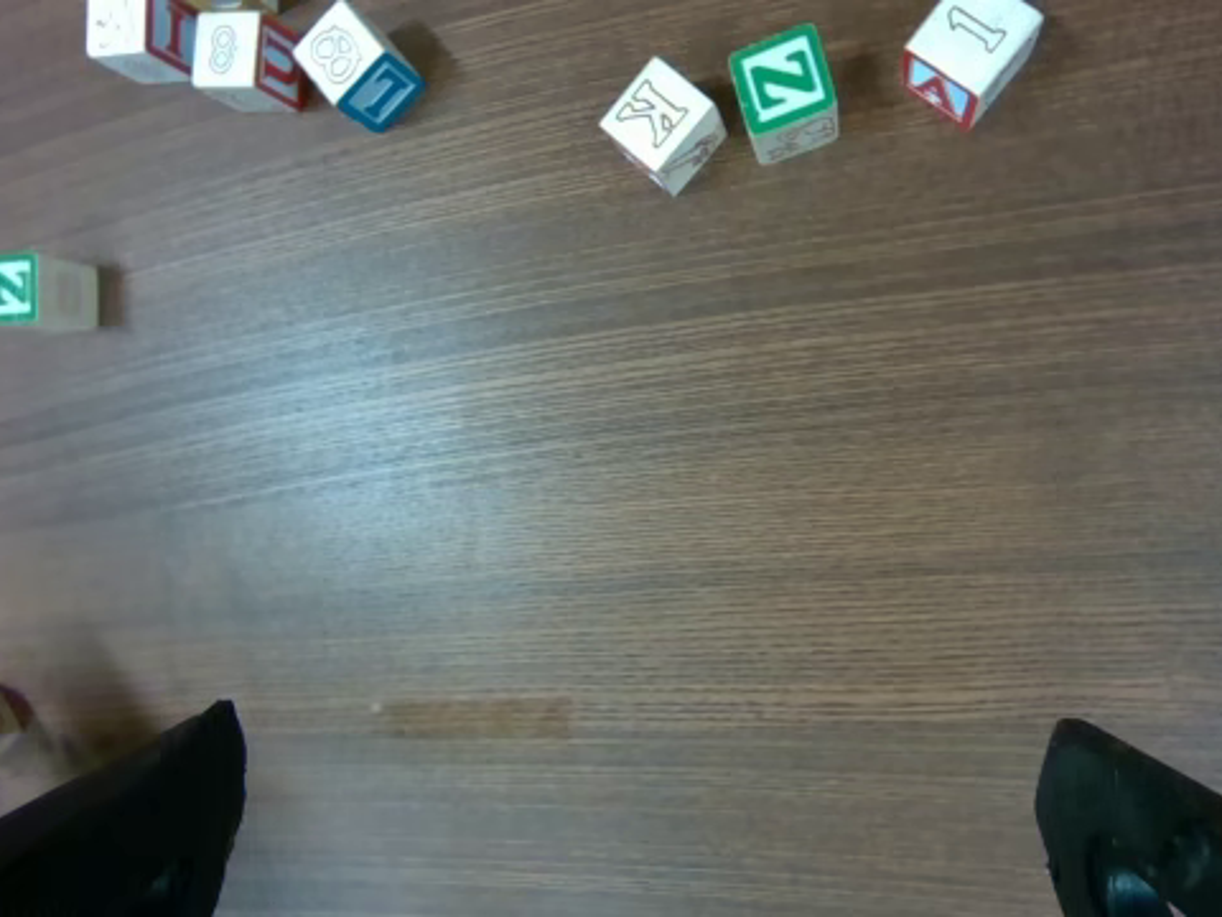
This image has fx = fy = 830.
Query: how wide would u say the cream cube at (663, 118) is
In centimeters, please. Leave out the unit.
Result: 3.7
